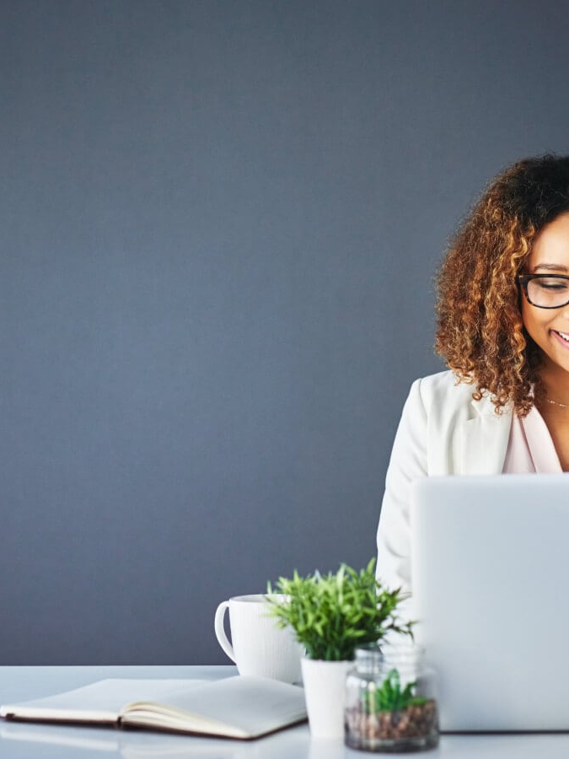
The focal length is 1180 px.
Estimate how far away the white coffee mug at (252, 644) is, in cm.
131.6
